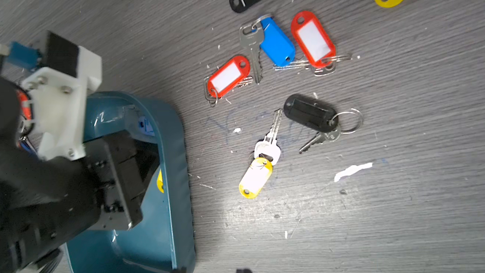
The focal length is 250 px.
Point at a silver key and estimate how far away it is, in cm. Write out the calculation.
Location: (330, 135)
Edges: (305, 144), (340, 131)
Size in the image = √((340 − 305)² + (144 − 131)²) = 37 px
True size ≈ 3.3 cm
Distance = focal length × true size ÷ size in the image = 250 × 3.3 ÷ 37 = 22.3 cm
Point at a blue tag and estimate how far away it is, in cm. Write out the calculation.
Location: (276, 45)
Edges: (263, 29), (290, 62)
Size in the image = √((290 − 263)² + (62 − 29)²) = 43 px
True size ≈ 3.7 cm
Distance = focal length × true size ÷ size in the image = 250 × 3.7 ÷ 43 = 21.5 cm
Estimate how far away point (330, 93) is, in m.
0.221
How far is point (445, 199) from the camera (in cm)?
20.4
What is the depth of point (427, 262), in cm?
21.8
